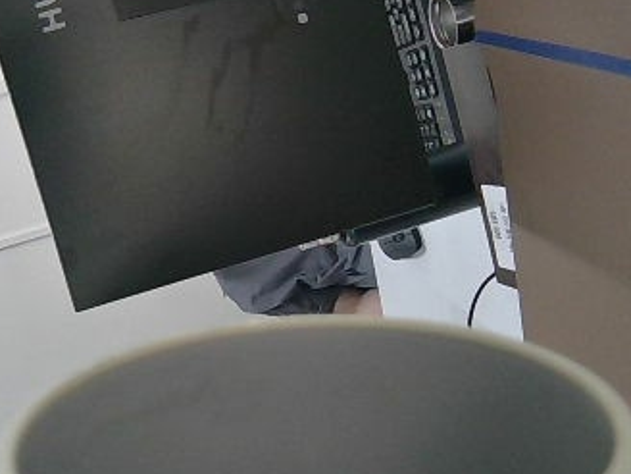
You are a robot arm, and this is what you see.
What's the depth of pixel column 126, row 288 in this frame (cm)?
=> Maybe 68.3cm.
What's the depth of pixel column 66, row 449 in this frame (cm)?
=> Maybe 13.2cm.
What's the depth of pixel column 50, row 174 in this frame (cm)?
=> Maybe 67.4cm.
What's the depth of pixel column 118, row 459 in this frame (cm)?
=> Maybe 14.1cm.
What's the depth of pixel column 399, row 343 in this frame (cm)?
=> Maybe 14.9cm.
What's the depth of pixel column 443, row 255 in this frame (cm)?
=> Maybe 117.2cm.
